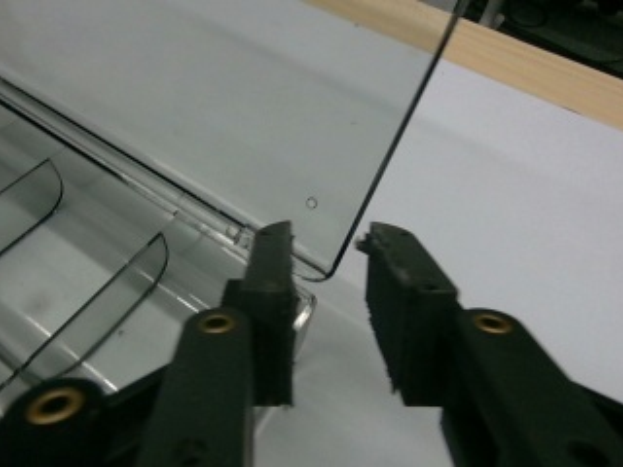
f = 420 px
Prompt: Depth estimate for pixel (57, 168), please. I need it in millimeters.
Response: I'd estimate 188 mm.

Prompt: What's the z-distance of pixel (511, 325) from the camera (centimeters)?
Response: I'd say 6.8 cm.

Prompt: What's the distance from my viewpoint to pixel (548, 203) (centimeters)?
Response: It's 20.8 cm away.

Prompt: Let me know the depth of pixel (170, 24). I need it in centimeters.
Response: Its depth is about 12.2 cm.

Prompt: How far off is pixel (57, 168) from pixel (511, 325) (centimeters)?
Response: Straight line: 19.5 cm.

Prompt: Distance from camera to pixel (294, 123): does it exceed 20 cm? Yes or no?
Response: no

